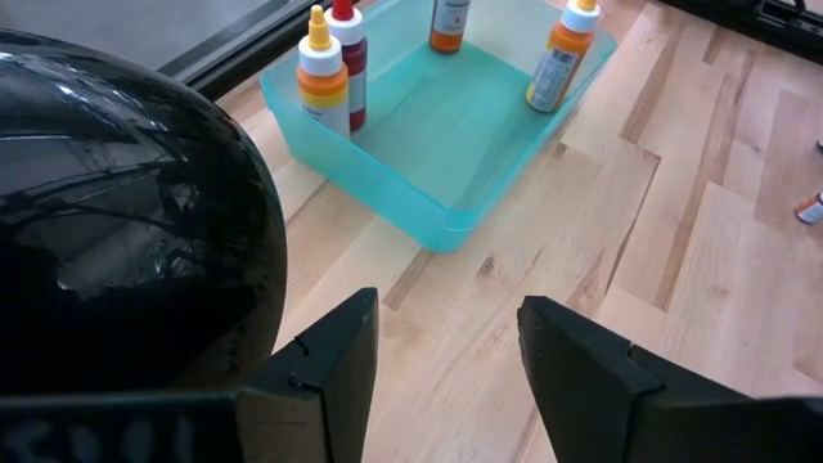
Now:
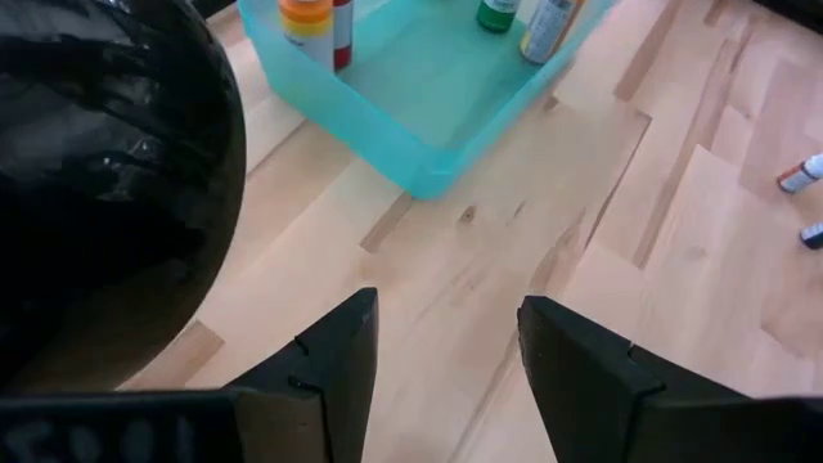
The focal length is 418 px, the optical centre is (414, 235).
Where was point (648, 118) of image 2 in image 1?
[657, 158]
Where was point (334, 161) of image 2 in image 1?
[355, 220]
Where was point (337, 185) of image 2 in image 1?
[358, 244]
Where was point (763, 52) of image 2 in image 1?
[764, 84]
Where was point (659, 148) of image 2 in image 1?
[670, 187]
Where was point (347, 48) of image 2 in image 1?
[362, 110]
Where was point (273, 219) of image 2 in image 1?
[298, 280]
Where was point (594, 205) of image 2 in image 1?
[611, 248]
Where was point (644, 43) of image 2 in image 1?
[647, 84]
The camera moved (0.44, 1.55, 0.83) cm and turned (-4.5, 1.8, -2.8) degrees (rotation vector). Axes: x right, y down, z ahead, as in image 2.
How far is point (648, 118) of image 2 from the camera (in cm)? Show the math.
Same point in image 1: (657, 158)
Lens distortion: small
Corrected for the turn = (657, 158) rotated by (4.5, -1.8, 2.8) degrees = (648, 137)
Parallax in y = 137 - 118 = 19 px
Pixels from centre = 137 - 235 = -98 px
Depth = (focal length * move down - pixels from centre * move ahead) / parallax = (418 * 1.55 - (-98) * 0.83) / 19 = (647.9 - (-81.34)) / 19 = 729.24 / 19 = 38.4 cm
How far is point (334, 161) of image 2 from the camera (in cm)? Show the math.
Same point in image 1: (355, 220)
Lens distortion: small
Corrected for the turn = (355, 220) rotated by (4.5, -1.8, 2.8) degrees = (343, 184)
Parallax in y = 184 - 161 = 23 px
Pixels from centre = 184 - 235 = -51 px
Depth = (focal length * move down - pixels from centre * move ahead) / parallax = (418 * 1.55 - (-51) * 0.83) / 23 = (647.9 - (-42.33)) / 23 = 690.23 / 23 = 30.0 cm
